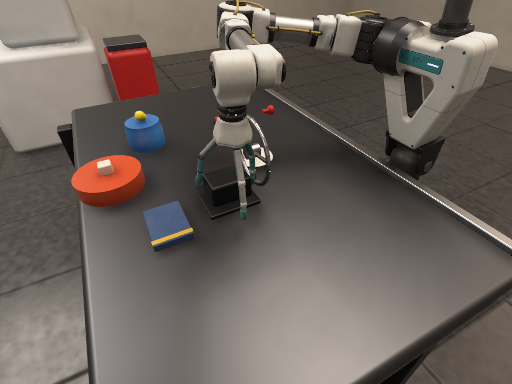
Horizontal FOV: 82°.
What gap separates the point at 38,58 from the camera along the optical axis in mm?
2280

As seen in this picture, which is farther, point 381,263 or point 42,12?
point 42,12

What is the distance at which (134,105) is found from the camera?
1306 mm

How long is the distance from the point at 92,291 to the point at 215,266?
0.799 ft

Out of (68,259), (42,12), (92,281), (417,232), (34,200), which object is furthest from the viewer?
(42,12)

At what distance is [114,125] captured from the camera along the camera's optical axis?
1.155 meters

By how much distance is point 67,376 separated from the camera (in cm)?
121.9

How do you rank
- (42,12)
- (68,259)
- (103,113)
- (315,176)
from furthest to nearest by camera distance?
(42,12) > (68,259) > (103,113) > (315,176)

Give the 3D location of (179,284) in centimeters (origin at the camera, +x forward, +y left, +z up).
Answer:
(59.3, 15.3, -18.5)

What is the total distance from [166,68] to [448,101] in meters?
4.560

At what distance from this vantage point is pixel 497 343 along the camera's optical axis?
4.248 ft

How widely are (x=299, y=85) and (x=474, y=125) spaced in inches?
77.88

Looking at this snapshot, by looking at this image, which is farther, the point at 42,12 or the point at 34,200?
the point at 42,12

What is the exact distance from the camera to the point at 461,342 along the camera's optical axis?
1.300m

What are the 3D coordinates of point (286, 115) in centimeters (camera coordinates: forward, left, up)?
(120.2, -12.4, 31.1)

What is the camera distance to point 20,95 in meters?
2.354

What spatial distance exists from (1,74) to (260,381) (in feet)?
9.414

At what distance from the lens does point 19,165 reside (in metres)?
2.465

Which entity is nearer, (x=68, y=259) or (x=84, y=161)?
(x=84, y=161)

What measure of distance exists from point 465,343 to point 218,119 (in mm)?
1457

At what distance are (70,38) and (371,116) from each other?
9.389 feet

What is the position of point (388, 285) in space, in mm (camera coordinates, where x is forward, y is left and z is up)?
(584, -261, -184)

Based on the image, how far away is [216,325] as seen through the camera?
527mm
